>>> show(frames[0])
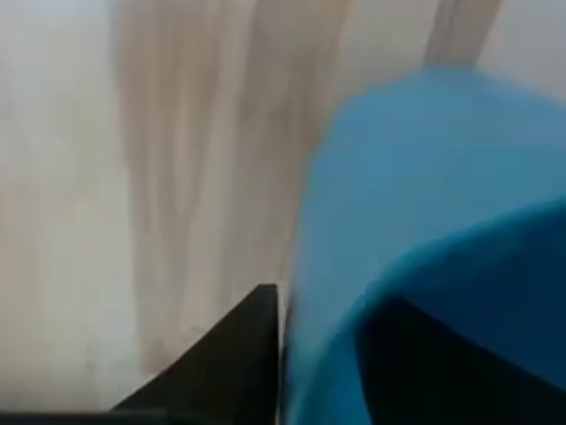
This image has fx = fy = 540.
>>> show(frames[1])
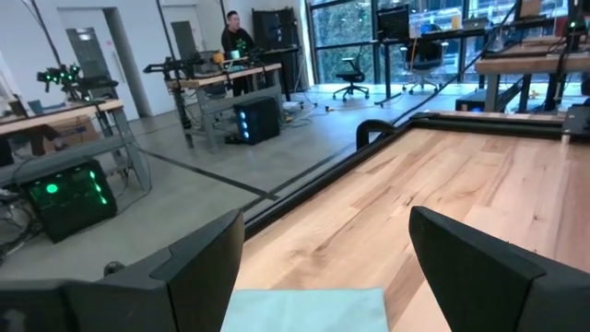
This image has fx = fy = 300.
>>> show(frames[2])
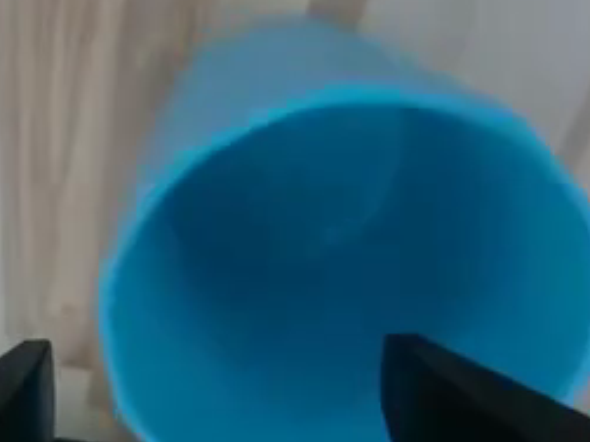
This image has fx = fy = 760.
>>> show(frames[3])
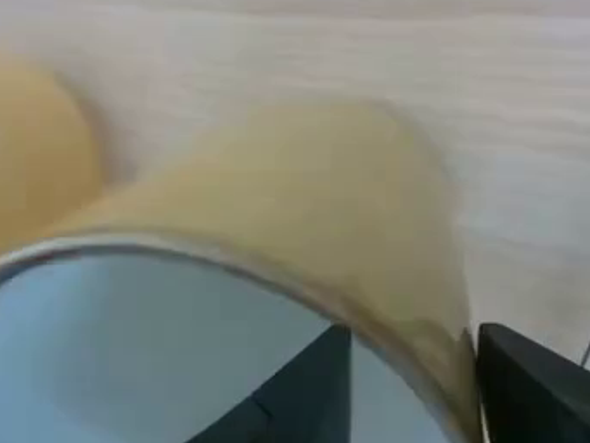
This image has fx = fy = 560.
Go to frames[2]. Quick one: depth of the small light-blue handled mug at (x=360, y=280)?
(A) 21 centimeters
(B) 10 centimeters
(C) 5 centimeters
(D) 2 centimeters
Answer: (A)
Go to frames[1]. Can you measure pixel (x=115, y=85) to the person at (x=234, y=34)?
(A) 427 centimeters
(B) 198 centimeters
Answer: (B)
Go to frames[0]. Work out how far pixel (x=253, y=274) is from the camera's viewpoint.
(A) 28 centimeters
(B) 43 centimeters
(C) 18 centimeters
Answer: (C)
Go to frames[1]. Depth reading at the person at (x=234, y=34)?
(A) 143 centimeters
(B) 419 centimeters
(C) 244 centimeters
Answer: (B)
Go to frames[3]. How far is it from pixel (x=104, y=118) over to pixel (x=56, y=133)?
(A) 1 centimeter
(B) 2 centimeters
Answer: (B)
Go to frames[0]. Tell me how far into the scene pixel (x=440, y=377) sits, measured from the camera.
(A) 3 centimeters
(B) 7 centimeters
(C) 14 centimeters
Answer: (B)
